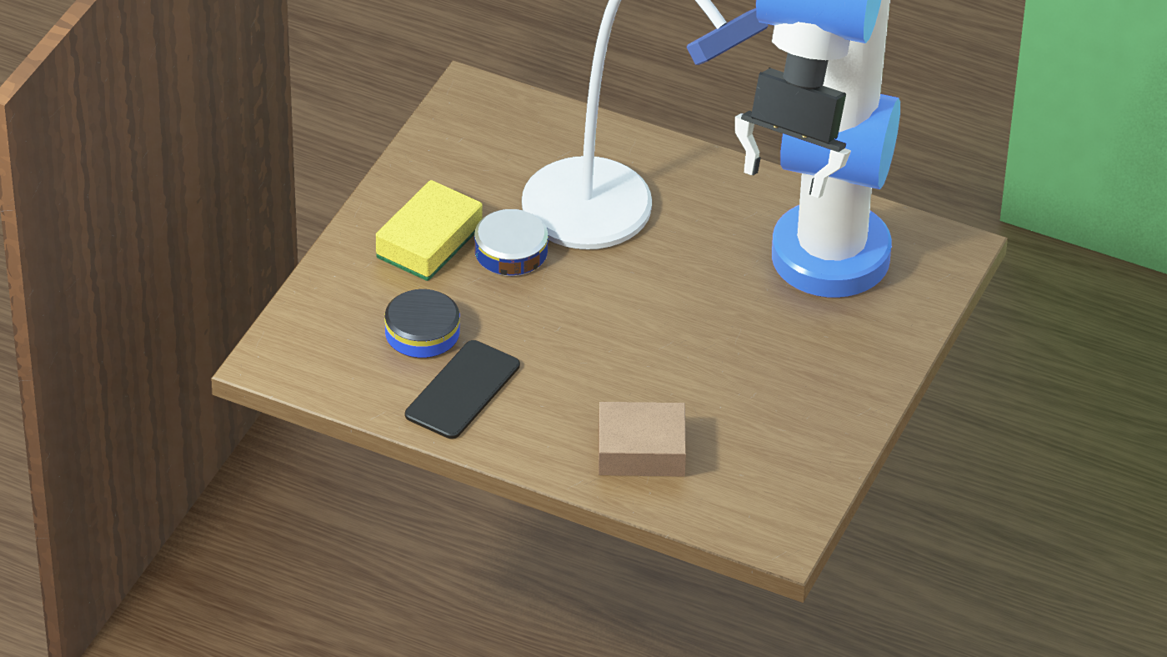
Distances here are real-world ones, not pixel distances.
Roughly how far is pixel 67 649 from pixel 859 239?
1145 mm

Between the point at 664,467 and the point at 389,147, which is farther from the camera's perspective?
the point at 389,147

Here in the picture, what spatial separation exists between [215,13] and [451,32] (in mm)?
1146

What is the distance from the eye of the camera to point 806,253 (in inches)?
191.10

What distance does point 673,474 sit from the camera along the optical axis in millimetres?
4639

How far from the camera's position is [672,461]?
15.171ft

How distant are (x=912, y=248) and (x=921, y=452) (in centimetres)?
68.5

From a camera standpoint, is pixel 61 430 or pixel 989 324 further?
pixel 989 324

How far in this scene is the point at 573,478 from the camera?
4.637 metres

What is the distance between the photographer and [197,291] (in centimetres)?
524.3

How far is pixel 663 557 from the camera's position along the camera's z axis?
5.402 meters

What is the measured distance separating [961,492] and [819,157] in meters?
0.899

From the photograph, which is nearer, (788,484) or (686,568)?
(788,484)

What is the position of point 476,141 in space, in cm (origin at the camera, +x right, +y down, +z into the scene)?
(-12.8, -22.4, 503.6)

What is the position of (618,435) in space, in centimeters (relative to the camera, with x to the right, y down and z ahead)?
(3.9, 11.8, 463.4)

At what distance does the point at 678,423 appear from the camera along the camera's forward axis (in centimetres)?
464.8

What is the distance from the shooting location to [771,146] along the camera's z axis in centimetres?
597.7

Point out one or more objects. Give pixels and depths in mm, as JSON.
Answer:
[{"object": "can", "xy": [511, 243], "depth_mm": 4857}]
